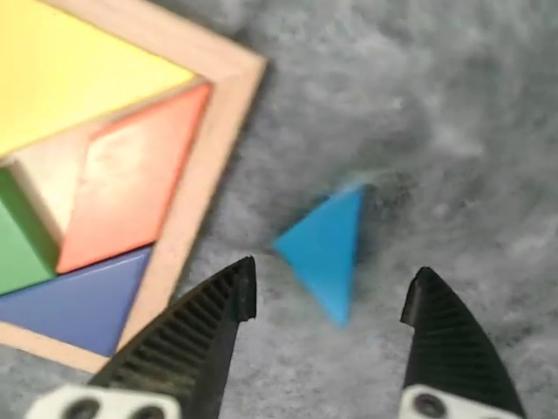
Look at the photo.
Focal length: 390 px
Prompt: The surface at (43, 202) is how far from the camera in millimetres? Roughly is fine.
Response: 121

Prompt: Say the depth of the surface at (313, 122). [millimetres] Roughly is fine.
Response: 113

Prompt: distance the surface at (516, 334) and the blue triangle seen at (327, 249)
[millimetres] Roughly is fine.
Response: 81

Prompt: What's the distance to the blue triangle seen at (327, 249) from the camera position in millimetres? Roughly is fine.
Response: 118

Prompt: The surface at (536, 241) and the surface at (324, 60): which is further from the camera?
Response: surface at (536, 241)

